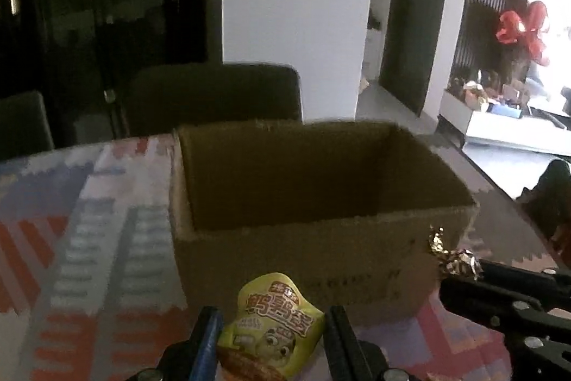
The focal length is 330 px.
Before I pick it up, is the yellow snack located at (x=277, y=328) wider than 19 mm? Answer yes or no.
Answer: Yes
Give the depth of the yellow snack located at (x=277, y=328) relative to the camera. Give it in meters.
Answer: 0.112 m
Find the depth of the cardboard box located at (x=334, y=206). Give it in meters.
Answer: 0.387 m
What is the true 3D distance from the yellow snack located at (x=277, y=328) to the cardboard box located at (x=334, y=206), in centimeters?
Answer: 29.2 cm
